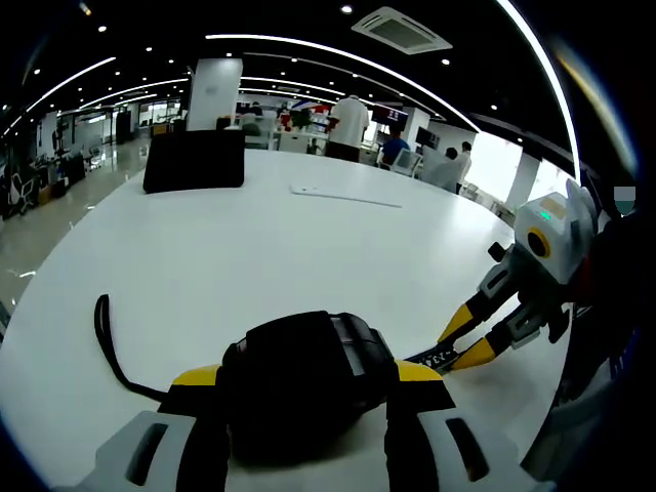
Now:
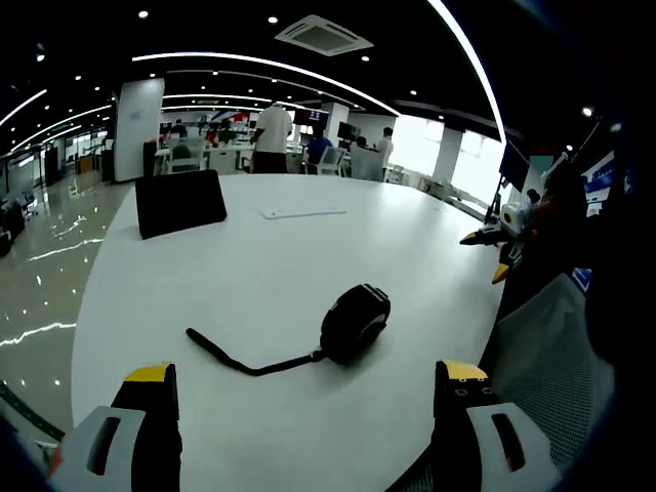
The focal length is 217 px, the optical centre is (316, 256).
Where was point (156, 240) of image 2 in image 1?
[159, 196]
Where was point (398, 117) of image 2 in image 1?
[478, 133]
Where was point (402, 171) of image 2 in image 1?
[476, 191]
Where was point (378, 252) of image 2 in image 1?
[426, 264]
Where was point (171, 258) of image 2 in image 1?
[154, 215]
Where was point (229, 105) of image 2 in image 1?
[310, 95]
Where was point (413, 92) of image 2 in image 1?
[494, 107]
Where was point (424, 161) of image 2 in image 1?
[499, 185]
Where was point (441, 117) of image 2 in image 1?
[520, 140]
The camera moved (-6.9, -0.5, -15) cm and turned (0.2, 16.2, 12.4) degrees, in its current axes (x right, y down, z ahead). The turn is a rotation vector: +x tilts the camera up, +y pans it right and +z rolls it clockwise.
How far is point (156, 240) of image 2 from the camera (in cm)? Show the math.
In image 1: (159, 196)
Lens distortion: too large to triangulate
Depth ≈ 38.1 cm
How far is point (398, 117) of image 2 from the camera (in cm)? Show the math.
In image 1: (478, 133)
Lens distortion: too large to triangulate
Depth ≈ 521.3 cm
